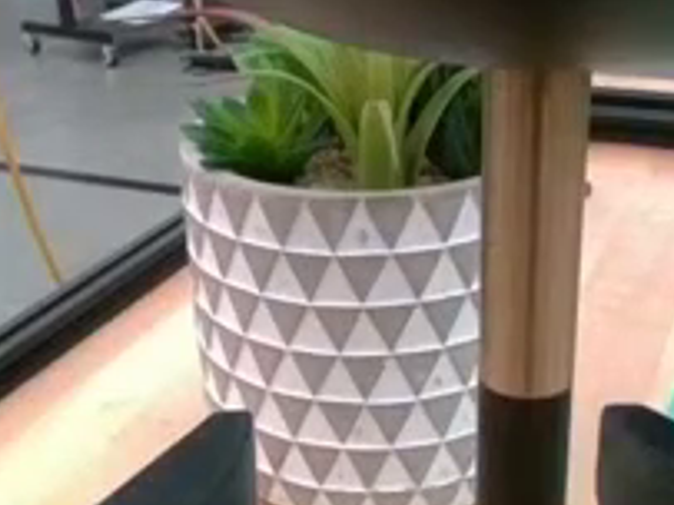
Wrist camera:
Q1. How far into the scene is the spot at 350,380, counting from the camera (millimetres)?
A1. 362 mm, roughly.

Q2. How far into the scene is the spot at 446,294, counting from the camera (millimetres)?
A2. 353 mm, roughly.

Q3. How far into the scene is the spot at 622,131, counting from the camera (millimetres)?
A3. 830 mm, roughly.

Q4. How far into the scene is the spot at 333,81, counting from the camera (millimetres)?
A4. 344 mm, roughly.

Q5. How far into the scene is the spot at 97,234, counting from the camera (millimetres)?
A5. 2650 mm, roughly.

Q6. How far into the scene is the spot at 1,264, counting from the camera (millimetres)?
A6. 2545 mm, roughly.

